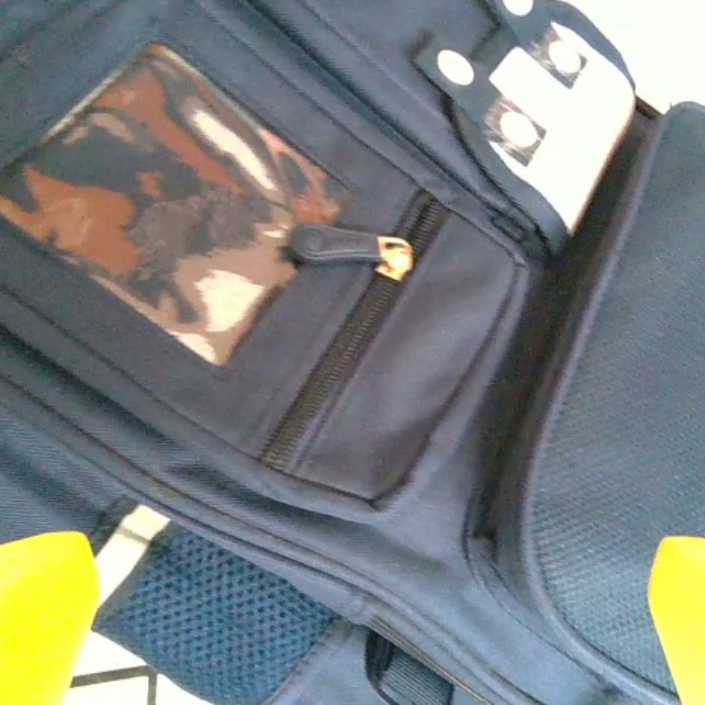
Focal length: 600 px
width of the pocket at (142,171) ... 16.4cm
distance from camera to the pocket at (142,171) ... 17.4cm
